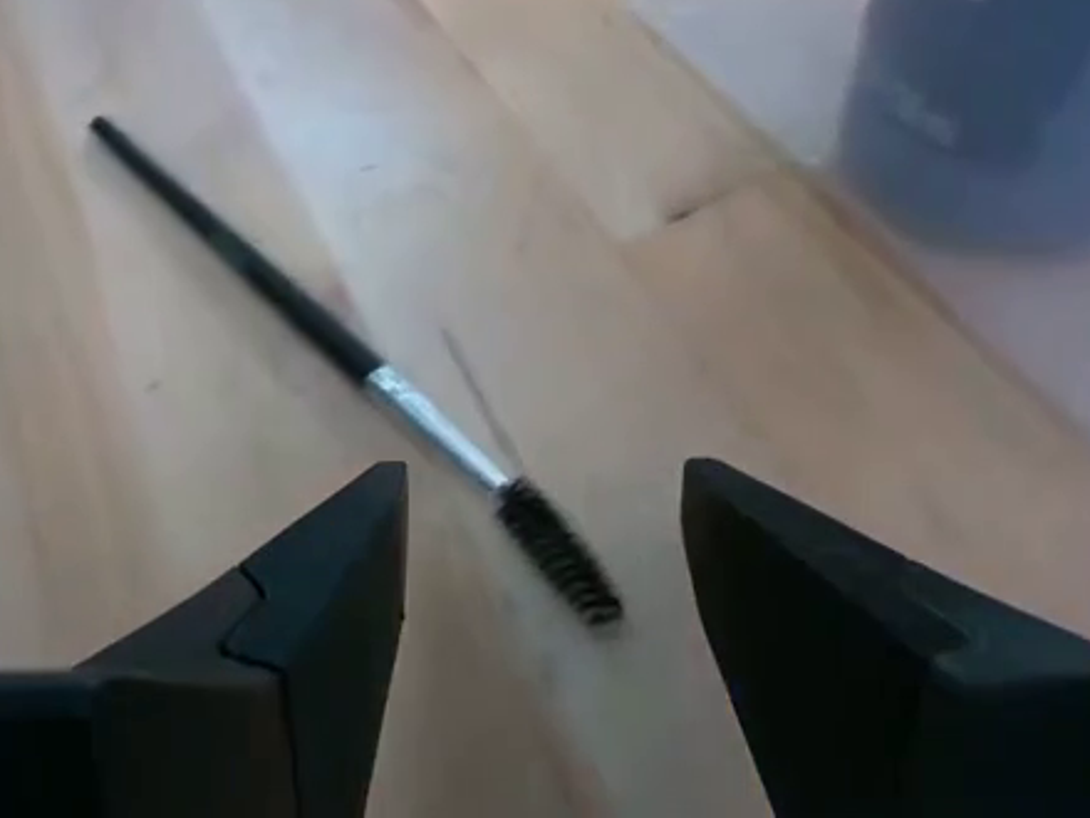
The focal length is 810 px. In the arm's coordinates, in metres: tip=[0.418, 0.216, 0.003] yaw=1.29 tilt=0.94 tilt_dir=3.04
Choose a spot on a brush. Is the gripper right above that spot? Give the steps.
Brush: pixel (541, 531)
Spot straight below the gripper: (573, 528)
Offset right in the picture ≈ -0.005 m
Offset up in the picture ≈ 0.000 m
Picture right, in the arm's axes = (cos(yaw), sin(yaw)) = (cos(1.29), sin(1.29)) = (0.277, 0.961)
Picture up, in the arm's axes = (-sin(yaw), cos(yaw)) = (-0.961, 0.277)
Move = offset right × picture right + offset up × picture up = -0.005 × (0.277, 0.961) + 0.000 × (-0.961, 0.277) = (-0.001, -0.005) m
Goal = tip + move = (0.418, 0.216) + (-0.001, -0.005) = (0.417, 0.211) m
Distance to move = √((-0.001)² + (-0.005)²) = 0.005 m
Lined up (within 0.02 m)? 0.005 < 0.02, so yes
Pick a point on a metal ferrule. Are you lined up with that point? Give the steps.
Metal ferrule: pixel (385, 382)
Spot straight below the gripper: (573, 528)
Offset right in the picture ≈ -0.030 m
Offset up in the picture ≈ 0.027 m
Picture right, in the arm's axes = (cos(yaw), sin(yaw)) = (cos(1.29), sin(1.29)) = (0.277, 0.961)
Picture up, in the arm's axes = (-sin(yaw), cos(yaw)) = (-0.961, 0.277)
Move = offset right × picture right + offset up × picture up = -0.030 × (0.277, 0.961) + 0.027 × (-0.961, 0.277) = (-0.034, -0.021) m
Goal = tip + move = (0.418, 0.216) + (-0.034, -0.021) = (0.384, 0.195) m
Distance to move = √((-0.034)² + (-0.021)²) = 0.040 m
Lined up (within 0.02 m)? 0.040 ≥ 0.02, so no
